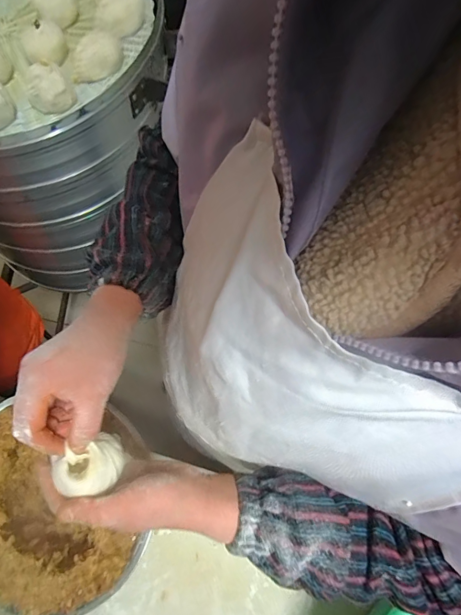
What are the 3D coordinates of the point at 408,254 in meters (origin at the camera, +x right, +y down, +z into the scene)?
(0.066, -0.018, 0.160)

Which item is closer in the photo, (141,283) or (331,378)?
(331,378)

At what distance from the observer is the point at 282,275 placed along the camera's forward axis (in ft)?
0.573

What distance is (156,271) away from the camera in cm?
31.5

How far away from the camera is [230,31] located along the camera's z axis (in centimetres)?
18.9

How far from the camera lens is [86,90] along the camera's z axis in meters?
0.609

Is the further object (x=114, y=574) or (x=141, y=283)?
(x=114, y=574)

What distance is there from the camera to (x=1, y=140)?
0.536 m

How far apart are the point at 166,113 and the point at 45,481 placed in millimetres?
328

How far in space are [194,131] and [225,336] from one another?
0.379 feet

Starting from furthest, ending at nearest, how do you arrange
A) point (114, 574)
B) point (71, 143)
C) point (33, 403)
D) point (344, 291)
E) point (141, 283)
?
point (71, 143)
point (114, 574)
point (141, 283)
point (33, 403)
point (344, 291)

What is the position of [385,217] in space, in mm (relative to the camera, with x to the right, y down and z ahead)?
(61, -35, 170)

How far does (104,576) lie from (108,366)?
283 millimetres

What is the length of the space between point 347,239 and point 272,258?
1.34 inches

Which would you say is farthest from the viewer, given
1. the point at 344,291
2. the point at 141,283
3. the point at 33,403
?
the point at 141,283

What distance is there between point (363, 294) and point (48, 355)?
0.215 metres

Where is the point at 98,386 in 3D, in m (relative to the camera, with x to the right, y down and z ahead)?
(-0.102, 0.061, 0.270)

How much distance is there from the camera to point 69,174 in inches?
25.18

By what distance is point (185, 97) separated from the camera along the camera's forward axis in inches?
8.41

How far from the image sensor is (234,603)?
45.9cm

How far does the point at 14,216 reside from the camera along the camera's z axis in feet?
2.206

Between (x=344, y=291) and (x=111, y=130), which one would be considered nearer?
(x=344, y=291)

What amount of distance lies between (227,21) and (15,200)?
59.2 centimetres
